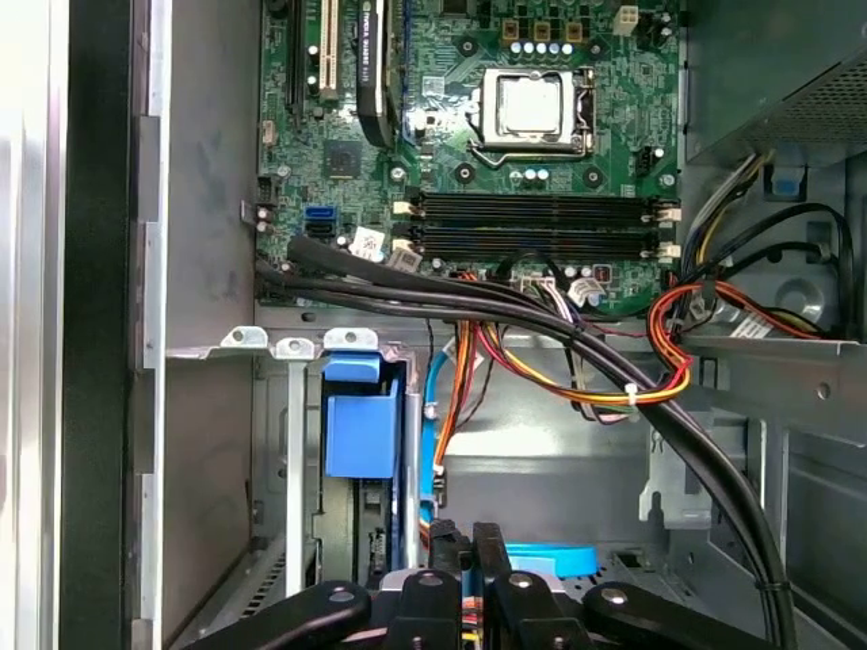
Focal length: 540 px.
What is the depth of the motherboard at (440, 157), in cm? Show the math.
Actual size ≈ 24.3 cm
Endpoints: (259, 157), (676, 157)
Size in the image = 676 - 259 = 417 px
Depth = focal length × actual size / size in the image = 540 × 24.3 / 417 = 31.5 cm
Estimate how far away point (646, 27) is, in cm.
31.0
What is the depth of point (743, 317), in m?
0.28
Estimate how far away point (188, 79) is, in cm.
22.6
